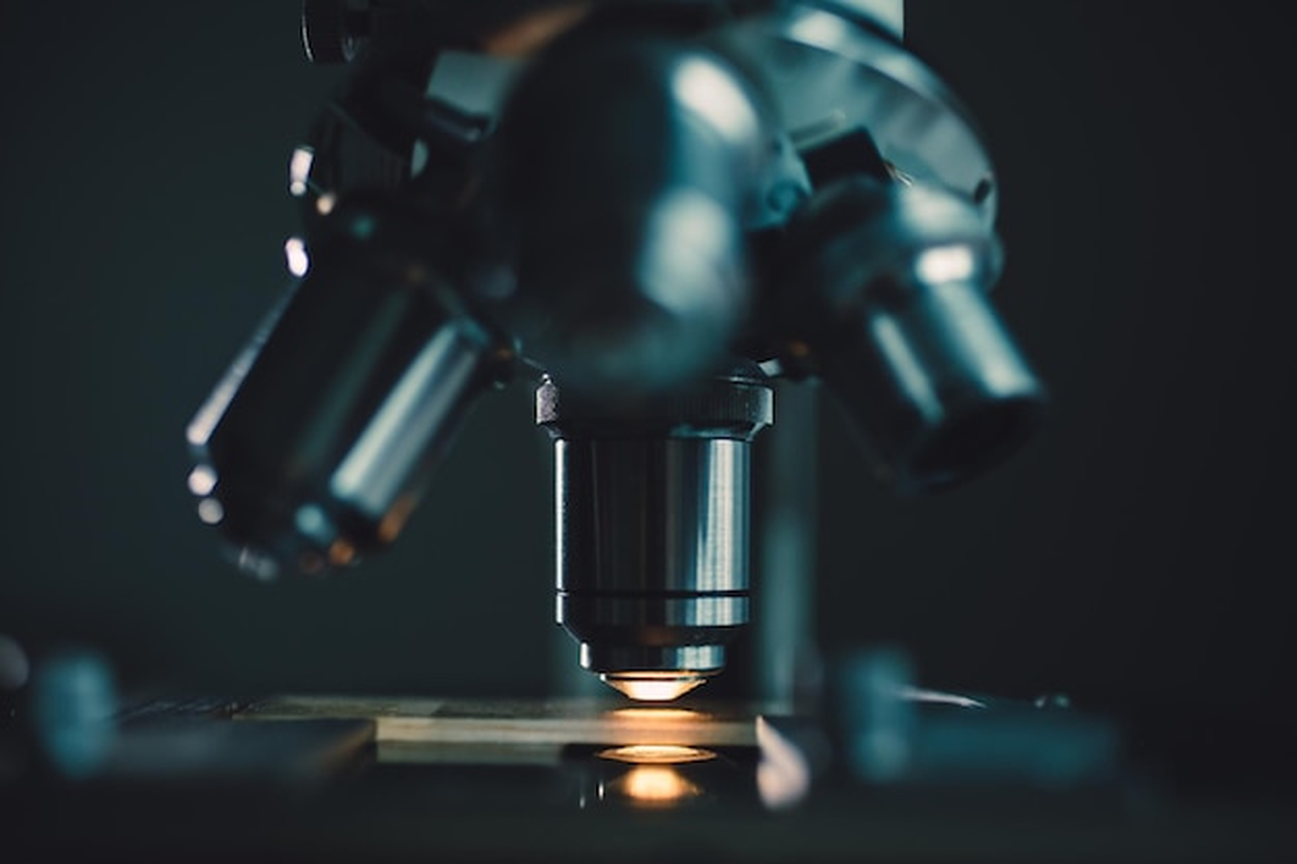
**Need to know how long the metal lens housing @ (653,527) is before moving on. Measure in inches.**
Estimated 1.3 in.

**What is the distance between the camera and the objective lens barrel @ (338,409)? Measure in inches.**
Depth: 7.5 in.

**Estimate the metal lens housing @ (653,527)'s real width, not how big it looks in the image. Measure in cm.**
roughly 2.0 cm

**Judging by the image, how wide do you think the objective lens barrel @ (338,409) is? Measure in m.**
The objective lens barrel @ (338,409): about 0.020 m.

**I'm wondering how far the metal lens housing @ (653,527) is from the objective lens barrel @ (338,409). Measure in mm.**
Just about 44 mm.

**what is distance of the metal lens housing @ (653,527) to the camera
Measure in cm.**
Roughly 22.2 cm from the viewpoint.

